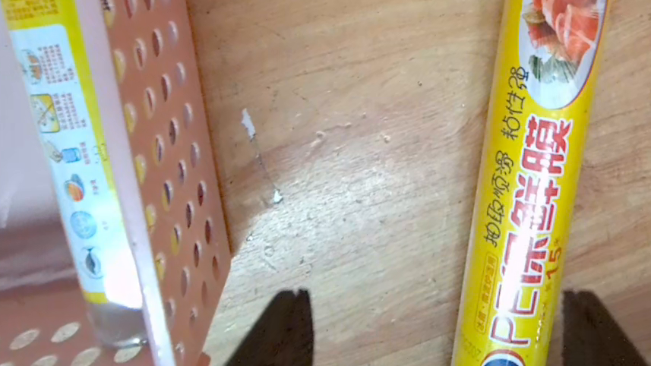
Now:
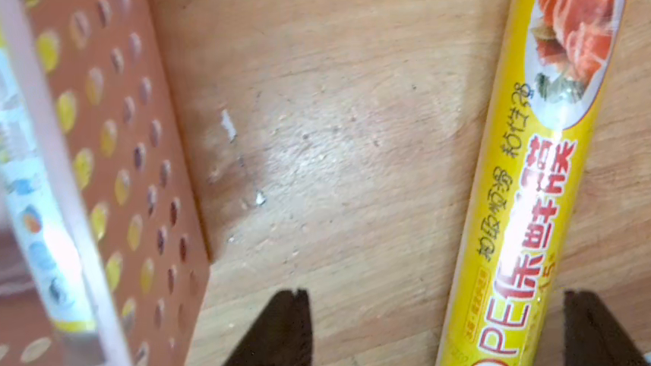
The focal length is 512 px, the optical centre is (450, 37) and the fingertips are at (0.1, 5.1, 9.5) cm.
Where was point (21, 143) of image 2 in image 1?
[72, 114]
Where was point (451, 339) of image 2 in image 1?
[463, 335]
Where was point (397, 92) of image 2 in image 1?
[404, 89]
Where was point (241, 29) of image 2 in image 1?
[260, 32]
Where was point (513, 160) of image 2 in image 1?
[513, 142]
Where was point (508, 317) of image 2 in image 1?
[518, 303]
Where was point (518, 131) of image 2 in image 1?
[516, 113]
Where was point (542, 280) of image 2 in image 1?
[549, 265]
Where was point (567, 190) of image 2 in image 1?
[567, 171]
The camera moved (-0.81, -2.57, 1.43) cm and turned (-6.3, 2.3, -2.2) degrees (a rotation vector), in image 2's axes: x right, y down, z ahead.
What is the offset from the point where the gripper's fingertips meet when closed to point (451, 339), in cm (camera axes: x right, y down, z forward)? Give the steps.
In image 1: (463, 335)
Lens distortion: small
Corrected for the turn = (463, 335) rotated by (6.3, -2.3, 2.2) degrees = (432, 264)
Disparity in y = 264 - 339 = -75 px
Pixels from centre = 264 - 37 = 227 px
Depth = (focal length * move down - pixels from centre * move ahead) / disparity = (512 * (-2.57) - 227 * 1.43) / (-75) = (-1315.84 - 324.61) / (-75) = -1640.45 / (-75) = 21.9 cm
Right of the camera ~ 0.1 cm
Down from the camera ~ 12.1 cm
From the fingertips = (right, down, depth) - fingertips = (0.1, 12.1, 21.9) - (0.1, 5.1, 9.5) = (0.0, 7.0, 12.4) cm
If I closed now, would that point be between the fingertips? no
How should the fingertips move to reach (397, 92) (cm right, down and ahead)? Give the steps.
In image 1: (404, 89)
Lens distortion: small
Corrected for the turn = (404, 89) rotated by (6.3, -2.3, 2.2) degrees = (383, 30)
Disparity in y = 30 - 92 = -62 px
Pixels from centre = 30 - 37 = -7 px
Depth = (focal length * move down - pixels from centre * move ahead) / disparity = (512 * (-2.57) - (-7) * 1.43) / (-62) = (-1315.84 - (-10.01)) / (-62) = -1305.83 / (-62) = 21.1 cm
Right of the camera ~ -2.2 cm
Down from the camera ~ 2.1 cm
From the fingertips = (right, down, depth) - fingertips = (-2.2, 2.1, 21.1) - (0.1, 5.1, 9.5) = (-2.3, -3.0, 11.6) cm
If I closed now, would that point be between the fingertips? no
